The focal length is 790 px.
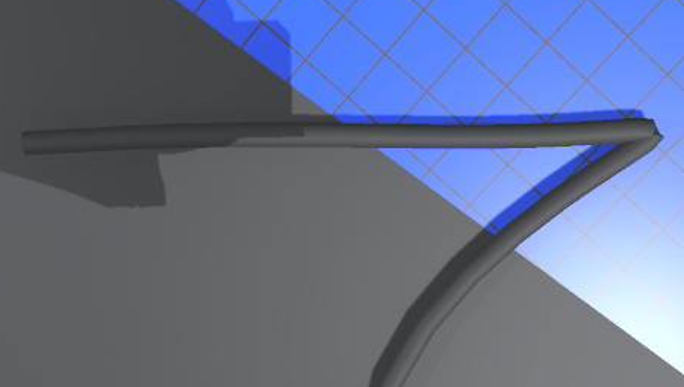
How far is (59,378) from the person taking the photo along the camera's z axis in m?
0.211

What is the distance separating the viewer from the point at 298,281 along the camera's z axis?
20.8 centimetres

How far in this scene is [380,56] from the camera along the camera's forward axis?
0.648 ft

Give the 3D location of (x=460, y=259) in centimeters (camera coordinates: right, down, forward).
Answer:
(3.1, 1.7, 20.8)

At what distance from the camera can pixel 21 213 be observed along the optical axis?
20.2cm

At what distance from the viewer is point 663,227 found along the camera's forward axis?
0.208 meters

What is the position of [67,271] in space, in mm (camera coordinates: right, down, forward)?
(-73, 21, 206)

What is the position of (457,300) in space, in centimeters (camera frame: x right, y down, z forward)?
(3.0, 2.8, 20.4)

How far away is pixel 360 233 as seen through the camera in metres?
0.206

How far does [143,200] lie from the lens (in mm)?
203

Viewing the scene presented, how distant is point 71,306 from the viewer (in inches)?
8.17

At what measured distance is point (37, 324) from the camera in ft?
0.683
